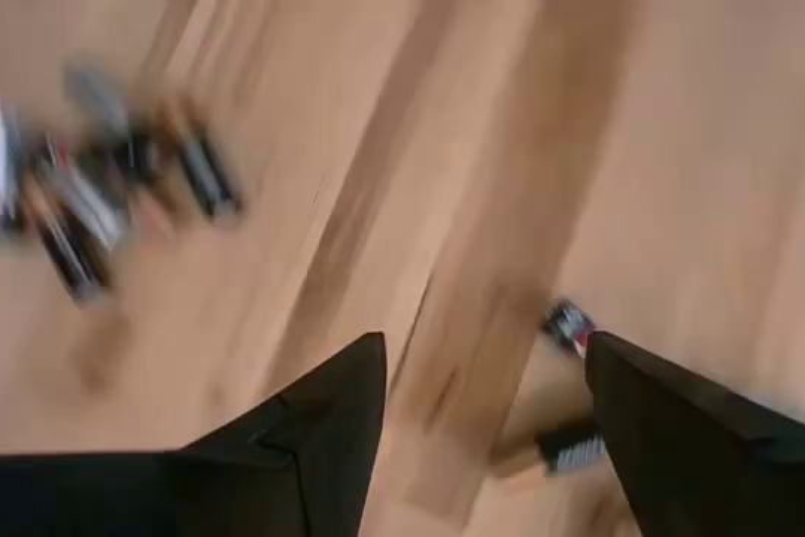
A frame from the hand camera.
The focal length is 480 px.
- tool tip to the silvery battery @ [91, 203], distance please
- I'd put it at 165mm.
